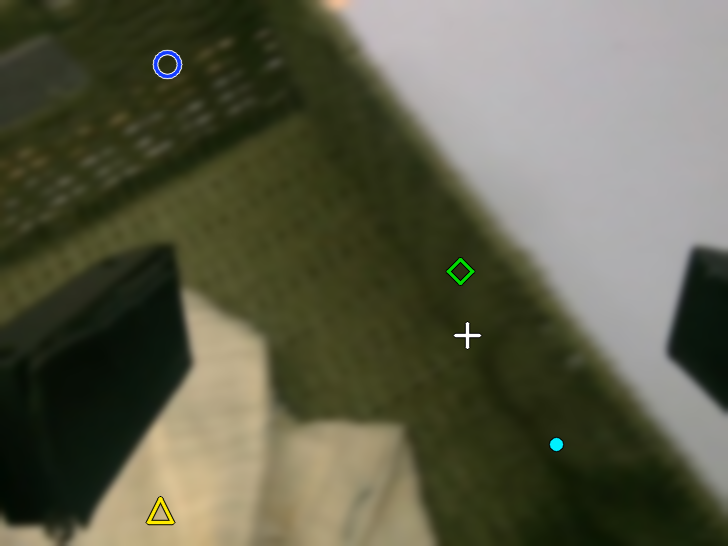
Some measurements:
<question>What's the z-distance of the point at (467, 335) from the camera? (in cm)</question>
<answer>Somewhere near 21.0 cm.</answer>
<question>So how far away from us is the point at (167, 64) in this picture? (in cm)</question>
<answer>Estimated at 24.2 cm.</answer>
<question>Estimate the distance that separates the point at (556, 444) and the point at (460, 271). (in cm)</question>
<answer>Straight line: 7.4 cm.</answer>
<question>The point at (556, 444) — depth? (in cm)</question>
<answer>I'd say 17.4 cm.</answer>
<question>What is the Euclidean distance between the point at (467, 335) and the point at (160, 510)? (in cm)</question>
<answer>Somewhere around 13.9 cm.</answer>
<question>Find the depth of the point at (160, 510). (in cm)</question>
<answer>19.3 cm from the camera.</answer>
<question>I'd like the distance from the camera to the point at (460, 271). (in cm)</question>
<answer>About 16.3 cm.</answer>
